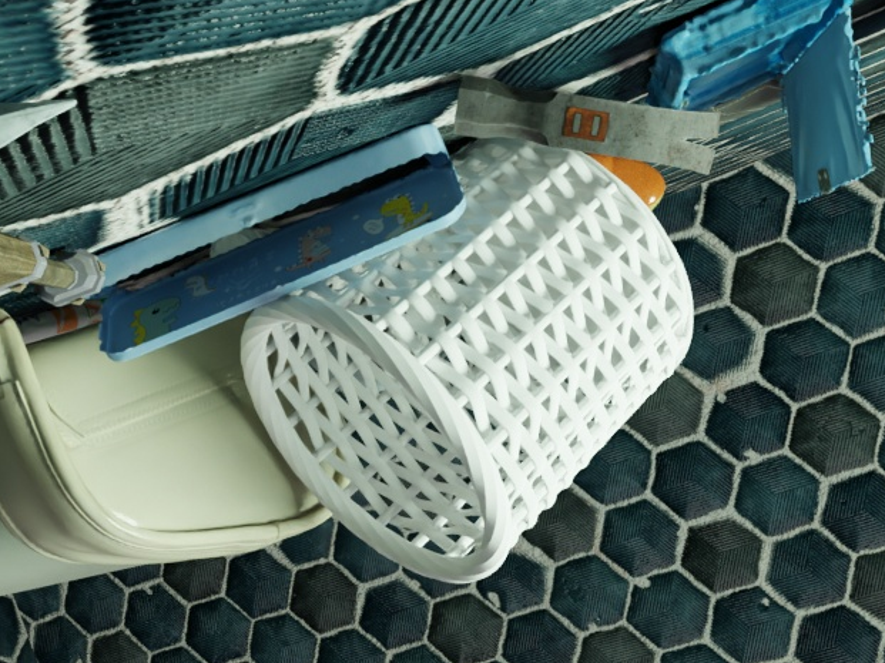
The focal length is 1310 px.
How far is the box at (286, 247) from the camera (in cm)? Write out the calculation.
Edge pixels: (101, 316), (455, 172)
True span across the view ≈ 20.0 cm
Span in pixels = sqrt((455 - 101)^2 + (316 - 172)^2) = 382 px
Depth = focal length * true span / span in pixels = 1310 * 20.0 / 382 = 68.6 cm
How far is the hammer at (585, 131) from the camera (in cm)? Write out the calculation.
Edge pixels: (456, 106), (712, 148)
True span across the view ≈ 13.7 cm
Span in pixels = sqrt((712 - 456)^2 + (148 - 106)^2) = 259 px
Depth = focal length * true span / span in pixels = 1310 * 13.7 / 259 = 69.3 cm
